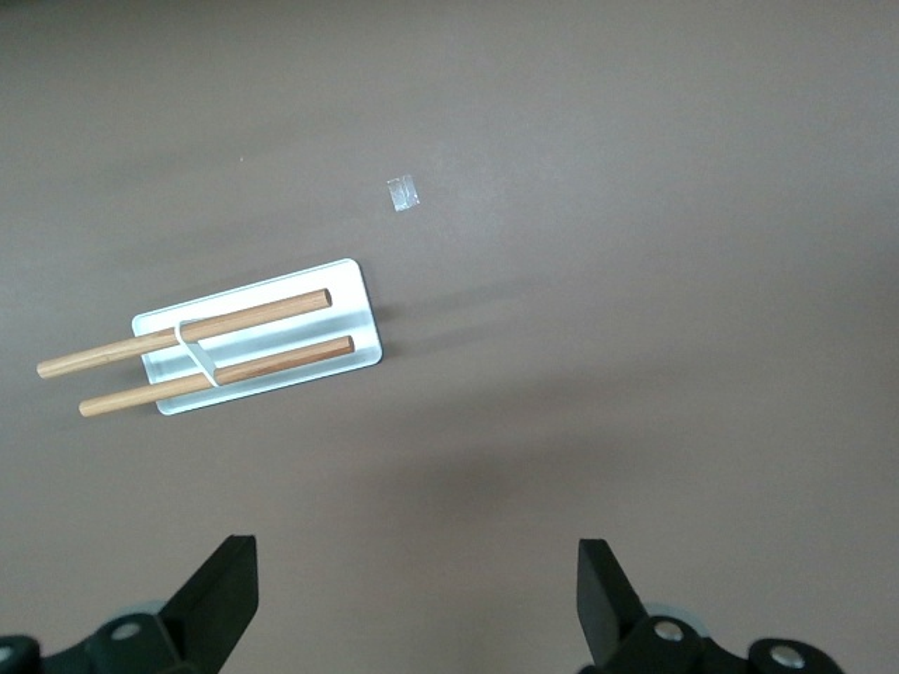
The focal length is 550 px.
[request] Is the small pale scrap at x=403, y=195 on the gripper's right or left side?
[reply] left
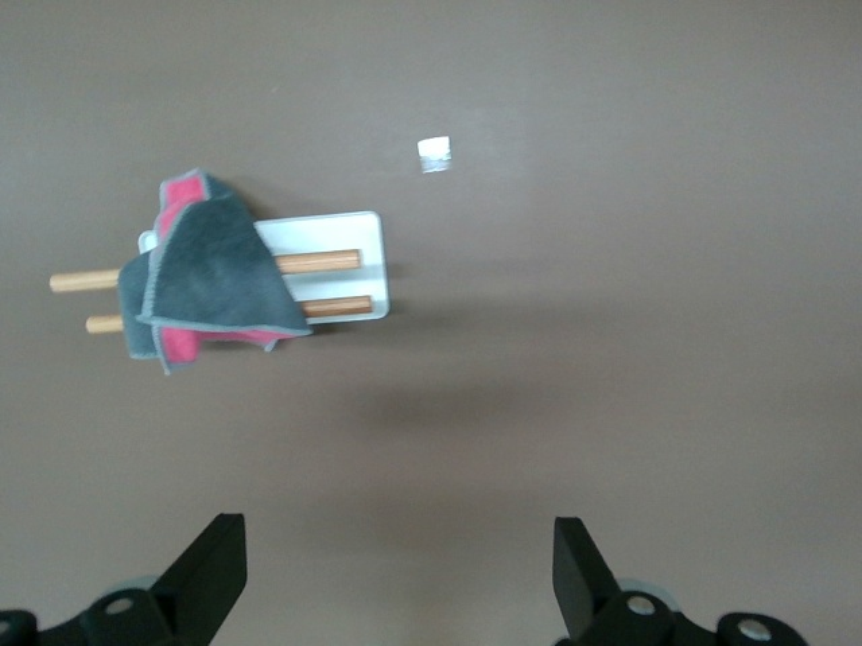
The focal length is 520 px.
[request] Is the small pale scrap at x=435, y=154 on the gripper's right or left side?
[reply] right
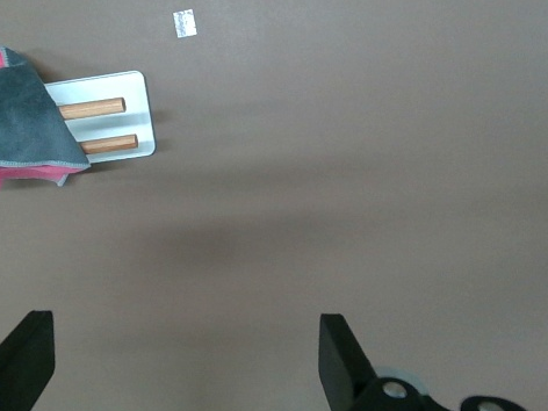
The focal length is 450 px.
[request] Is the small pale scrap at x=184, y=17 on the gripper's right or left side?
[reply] left
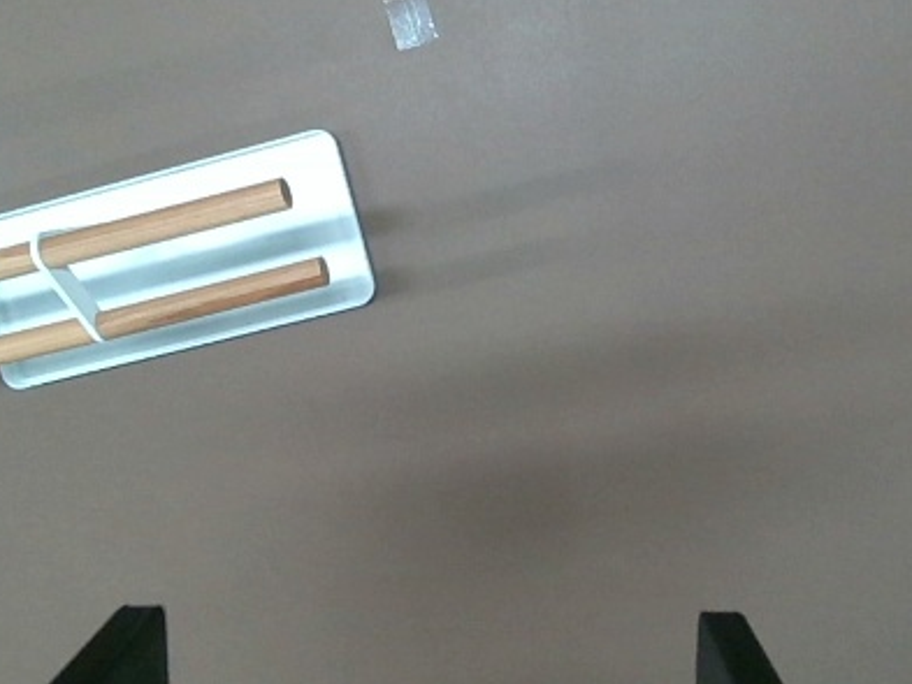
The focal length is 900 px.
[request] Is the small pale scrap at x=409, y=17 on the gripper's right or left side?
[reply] left
